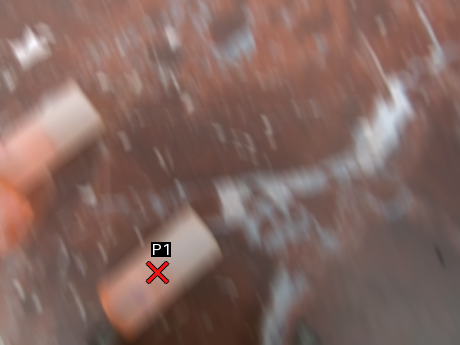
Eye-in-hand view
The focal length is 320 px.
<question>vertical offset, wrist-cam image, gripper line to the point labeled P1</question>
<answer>1.1cm up</answer>
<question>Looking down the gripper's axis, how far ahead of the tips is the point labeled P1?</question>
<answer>1.3cm</answer>
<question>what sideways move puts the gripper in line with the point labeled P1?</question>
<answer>1.2cm left</answer>
